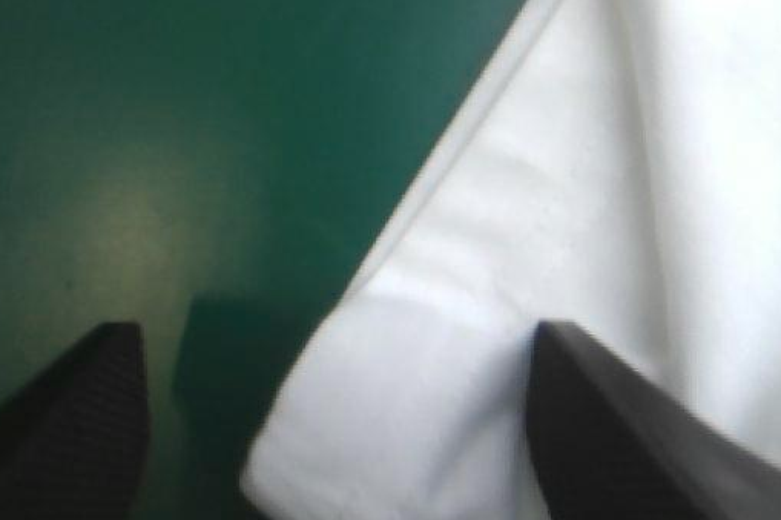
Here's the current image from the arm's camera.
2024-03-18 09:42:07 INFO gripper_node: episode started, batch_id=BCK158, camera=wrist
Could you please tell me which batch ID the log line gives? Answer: The batch ID in the log line is BCK158.
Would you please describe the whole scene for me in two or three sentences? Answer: A white piece of cloth with soft folds lies on a smooth green surface, filling much of the right side of the view. Two dark gripper fingers reach in from the lower left and lower right, with the right one over the cloth. A pale patch of reflected light shows on the green surface at the left.
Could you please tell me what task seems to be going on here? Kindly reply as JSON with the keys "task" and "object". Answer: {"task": "handling or grasping the edge of a piece of fabric", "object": "white cloth"}
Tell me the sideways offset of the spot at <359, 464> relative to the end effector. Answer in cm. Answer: Right 0.2 cm
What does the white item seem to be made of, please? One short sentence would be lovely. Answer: It seems to be made of a soft woven fabric.
